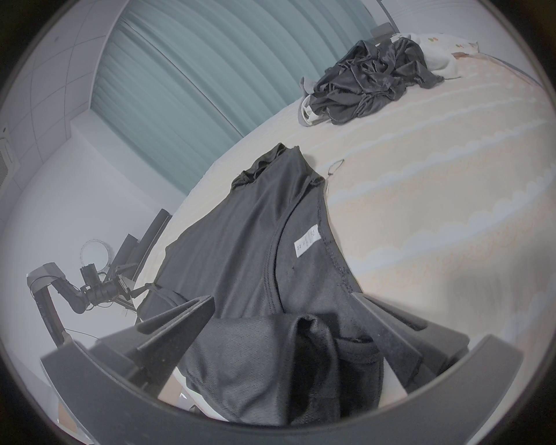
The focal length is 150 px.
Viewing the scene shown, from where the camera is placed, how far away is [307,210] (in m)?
0.172

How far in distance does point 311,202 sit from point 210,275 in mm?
181

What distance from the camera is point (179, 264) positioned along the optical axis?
0.317m

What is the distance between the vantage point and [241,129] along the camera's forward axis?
1.485 meters

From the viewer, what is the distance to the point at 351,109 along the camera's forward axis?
23.2 centimetres

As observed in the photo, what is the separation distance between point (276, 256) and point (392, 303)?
0.374 ft

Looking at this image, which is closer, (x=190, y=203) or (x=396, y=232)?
(x=396, y=232)

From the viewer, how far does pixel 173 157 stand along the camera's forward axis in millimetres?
1848

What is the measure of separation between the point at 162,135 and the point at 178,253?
2.179 m

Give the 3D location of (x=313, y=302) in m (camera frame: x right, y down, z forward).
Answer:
(0.027, 0.060, 0.105)

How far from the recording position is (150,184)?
6.286ft

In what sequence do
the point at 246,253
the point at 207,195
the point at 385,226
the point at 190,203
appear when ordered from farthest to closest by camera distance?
the point at 190,203 → the point at 207,195 → the point at 246,253 → the point at 385,226

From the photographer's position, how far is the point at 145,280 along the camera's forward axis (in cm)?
55.2

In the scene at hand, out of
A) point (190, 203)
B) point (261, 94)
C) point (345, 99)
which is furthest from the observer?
point (261, 94)

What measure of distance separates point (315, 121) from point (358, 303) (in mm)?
401

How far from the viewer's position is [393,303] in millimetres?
73

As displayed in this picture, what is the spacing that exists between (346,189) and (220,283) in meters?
0.193

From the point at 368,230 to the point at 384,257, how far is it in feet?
0.091

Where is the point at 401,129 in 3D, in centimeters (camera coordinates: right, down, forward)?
(16.9, -12.7, 14.8)

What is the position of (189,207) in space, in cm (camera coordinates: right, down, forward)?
(-48.2, -8.4, 74.7)

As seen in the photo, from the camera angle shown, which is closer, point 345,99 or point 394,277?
point 394,277

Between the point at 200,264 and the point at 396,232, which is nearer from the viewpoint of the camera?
the point at 396,232

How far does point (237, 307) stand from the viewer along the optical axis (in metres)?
0.147
